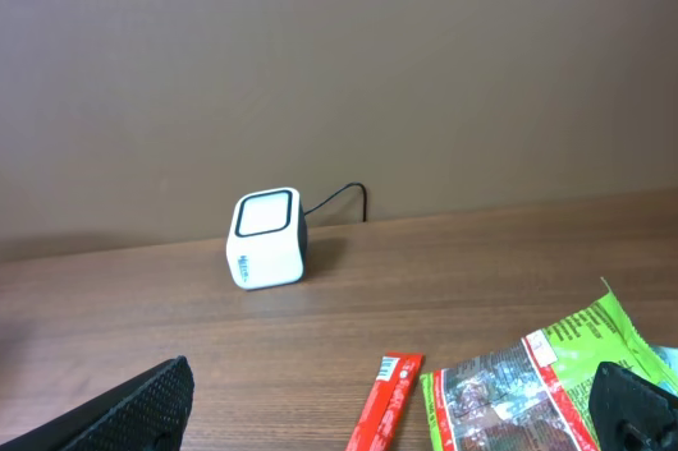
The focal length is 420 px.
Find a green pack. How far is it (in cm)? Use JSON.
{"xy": [507, 400], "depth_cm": 26.3}
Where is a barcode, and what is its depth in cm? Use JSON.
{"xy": [388, 362], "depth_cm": 35.7}
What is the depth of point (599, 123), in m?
0.55
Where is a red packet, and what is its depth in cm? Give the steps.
Location: (371, 438)
Endpoints: (367, 401), (401, 415)
Apparent size = √((401 − 367)² + (415 − 401)²) = 37 px
Actual size ≈ 2.8 cm
Distance from the camera = focal length × actual size ÷ apparent size = 420 × 2.8 ÷ 37 = 31.8 cm
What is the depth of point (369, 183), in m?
0.62
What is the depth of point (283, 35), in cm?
53.6
